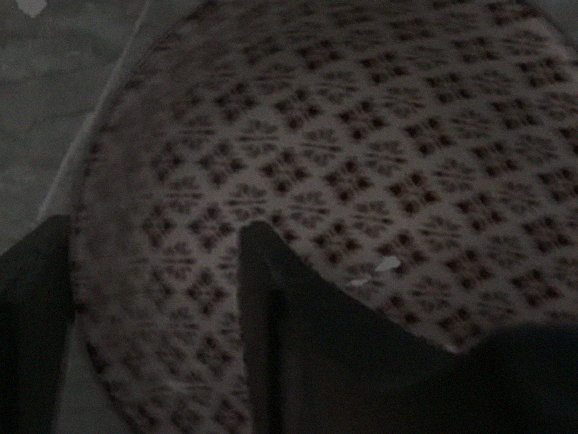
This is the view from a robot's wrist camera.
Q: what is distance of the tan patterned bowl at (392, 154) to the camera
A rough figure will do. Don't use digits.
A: Eighteen centimetres.
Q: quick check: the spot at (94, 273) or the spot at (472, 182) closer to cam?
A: The spot at (94, 273).
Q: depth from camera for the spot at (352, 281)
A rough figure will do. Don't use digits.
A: Nineteen centimetres.
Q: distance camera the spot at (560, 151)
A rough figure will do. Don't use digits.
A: Seventeen centimetres.
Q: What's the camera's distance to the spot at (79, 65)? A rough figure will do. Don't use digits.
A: Eighteen centimetres.
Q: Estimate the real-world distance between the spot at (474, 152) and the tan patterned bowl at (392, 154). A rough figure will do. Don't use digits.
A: Two centimetres.
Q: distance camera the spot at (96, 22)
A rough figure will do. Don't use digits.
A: Eighteen centimetres.
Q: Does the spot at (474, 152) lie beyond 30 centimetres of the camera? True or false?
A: False.
